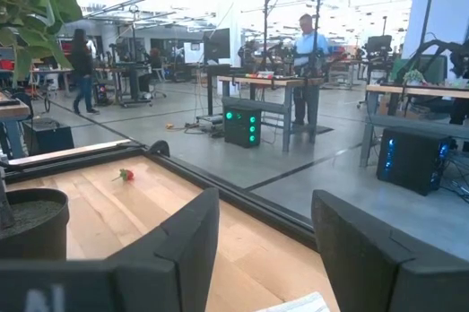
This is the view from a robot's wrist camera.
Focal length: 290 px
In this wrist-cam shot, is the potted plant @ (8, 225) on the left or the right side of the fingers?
left

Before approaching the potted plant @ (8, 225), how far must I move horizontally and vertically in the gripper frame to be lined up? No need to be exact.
26 centimetres to the left and 12 centimetres down

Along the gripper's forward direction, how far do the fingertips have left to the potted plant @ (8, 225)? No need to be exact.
17 centimetres

